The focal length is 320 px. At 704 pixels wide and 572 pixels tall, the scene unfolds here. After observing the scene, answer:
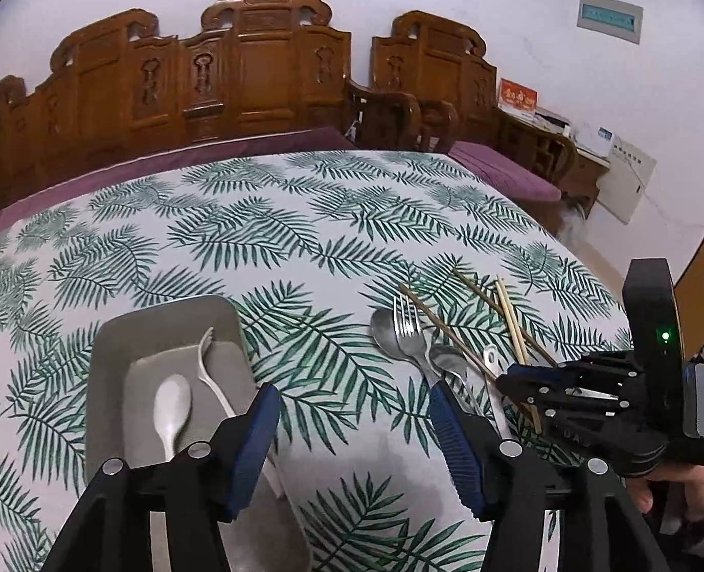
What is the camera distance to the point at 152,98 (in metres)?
0.88

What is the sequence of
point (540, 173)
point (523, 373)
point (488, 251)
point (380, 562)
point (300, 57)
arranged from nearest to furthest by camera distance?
point (380, 562) < point (523, 373) < point (488, 251) < point (300, 57) < point (540, 173)

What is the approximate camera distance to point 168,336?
0.23 m

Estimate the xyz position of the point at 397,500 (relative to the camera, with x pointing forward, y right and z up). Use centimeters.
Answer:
(17.5, 3.1, -14.3)

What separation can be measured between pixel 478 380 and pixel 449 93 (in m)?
1.49

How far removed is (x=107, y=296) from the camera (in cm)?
28.1

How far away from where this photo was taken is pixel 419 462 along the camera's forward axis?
0.20m

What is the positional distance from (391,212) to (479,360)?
0.27 metres

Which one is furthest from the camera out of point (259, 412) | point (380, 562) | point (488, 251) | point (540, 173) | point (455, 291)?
point (540, 173)

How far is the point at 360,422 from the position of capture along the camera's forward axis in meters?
0.22

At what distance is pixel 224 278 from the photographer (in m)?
0.32

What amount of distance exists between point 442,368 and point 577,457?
0.16m

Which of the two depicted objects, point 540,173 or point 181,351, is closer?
point 181,351

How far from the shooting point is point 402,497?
0.579 feet

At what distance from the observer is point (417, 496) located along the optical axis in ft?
0.58

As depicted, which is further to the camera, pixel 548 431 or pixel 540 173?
pixel 540 173

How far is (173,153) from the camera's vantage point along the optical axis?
3.128 ft

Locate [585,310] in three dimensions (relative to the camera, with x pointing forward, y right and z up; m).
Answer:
(0.353, 0.327, -0.027)

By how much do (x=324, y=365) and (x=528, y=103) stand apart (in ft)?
6.20

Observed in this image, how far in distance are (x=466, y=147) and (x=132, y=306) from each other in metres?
1.37

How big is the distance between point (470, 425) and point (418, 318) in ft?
0.70

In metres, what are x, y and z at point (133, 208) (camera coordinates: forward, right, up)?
(0.428, -0.368, 0.139)

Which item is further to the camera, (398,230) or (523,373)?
(398,230)
